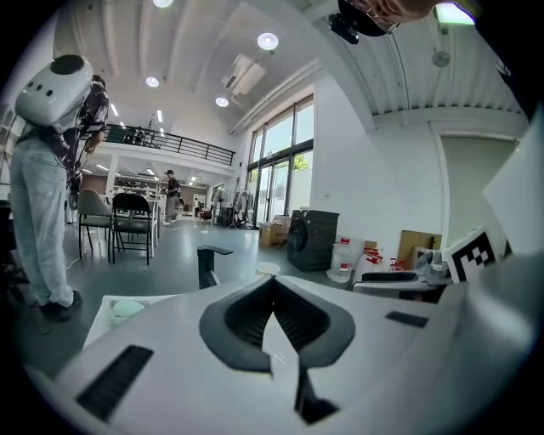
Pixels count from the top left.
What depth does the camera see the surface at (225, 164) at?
Roughly 5.50 meters.
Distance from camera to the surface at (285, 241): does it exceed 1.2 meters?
Yes.
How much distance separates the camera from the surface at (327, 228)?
Roughly 1.64 meters.
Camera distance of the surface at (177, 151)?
Roughly 4.32 meters.
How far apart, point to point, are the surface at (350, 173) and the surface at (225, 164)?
Roughly 5.21 meters.
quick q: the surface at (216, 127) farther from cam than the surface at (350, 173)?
Yes.
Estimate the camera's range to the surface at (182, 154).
Roughly 4.29 meters.
